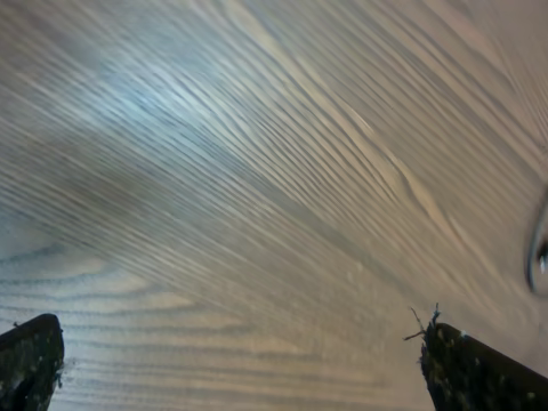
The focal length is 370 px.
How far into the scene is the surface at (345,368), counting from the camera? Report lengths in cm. 33.2 cm
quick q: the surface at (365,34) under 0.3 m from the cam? yes
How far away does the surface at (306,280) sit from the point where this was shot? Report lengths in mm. 279 mm
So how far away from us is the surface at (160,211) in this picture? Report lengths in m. 0.210 m
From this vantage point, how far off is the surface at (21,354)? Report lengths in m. 0.074 m
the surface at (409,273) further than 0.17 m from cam yes
